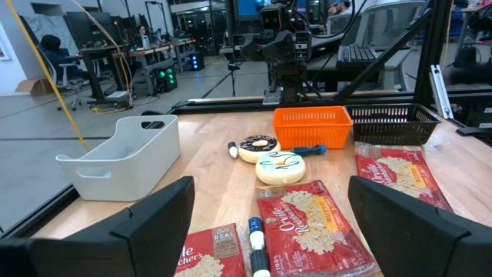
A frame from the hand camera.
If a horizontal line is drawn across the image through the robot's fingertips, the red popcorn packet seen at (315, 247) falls below it.
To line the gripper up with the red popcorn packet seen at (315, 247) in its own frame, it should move 63mm to the right and 145mm down.
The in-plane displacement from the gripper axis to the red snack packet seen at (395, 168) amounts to 225mm to the right and 120mm down.
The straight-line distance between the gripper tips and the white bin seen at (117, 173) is 340mm.
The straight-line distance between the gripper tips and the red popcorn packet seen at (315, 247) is 196mm.
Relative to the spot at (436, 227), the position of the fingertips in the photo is higher.
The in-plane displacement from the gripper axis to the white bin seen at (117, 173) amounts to 210mm to the left and 119mm down.
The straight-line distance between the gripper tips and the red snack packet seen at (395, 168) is 365mm.
